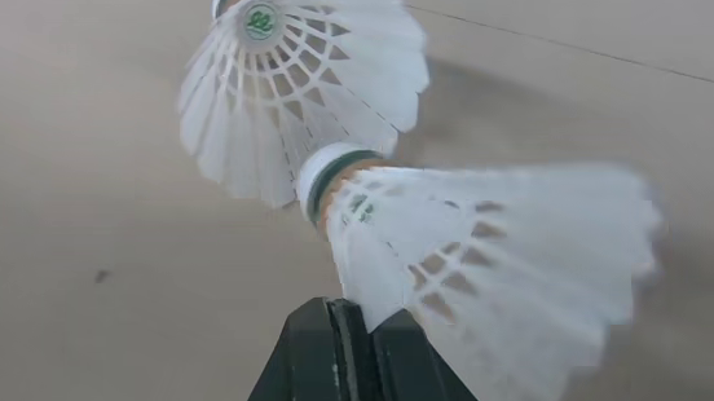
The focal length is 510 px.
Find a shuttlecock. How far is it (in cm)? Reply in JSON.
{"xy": [309, 62], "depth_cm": 15.7}
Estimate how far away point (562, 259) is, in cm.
11.0
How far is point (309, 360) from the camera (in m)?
0.07
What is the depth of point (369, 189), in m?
0.12
